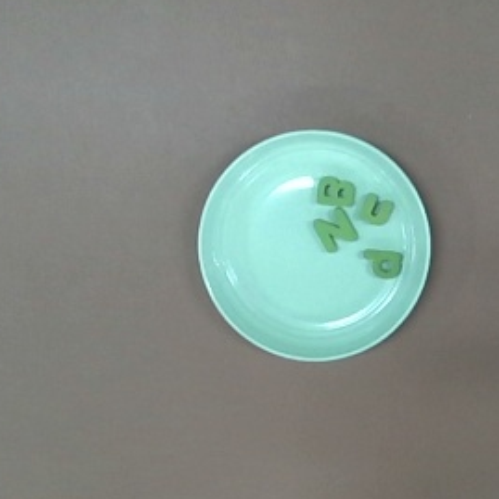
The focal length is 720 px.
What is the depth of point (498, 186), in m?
0.625
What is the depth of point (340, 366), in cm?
65.9
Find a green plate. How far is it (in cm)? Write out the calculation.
Location: (264, 282)
Opposite edges: (197, 245), (431, 245)
Size in the image = 431 - 197 = 234 px
Real size ≈ 20.1 cm
Depth = focal length · real size / size in the image = 720 · 20.1 / 234 = 61.8 cm
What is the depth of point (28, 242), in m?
0.652
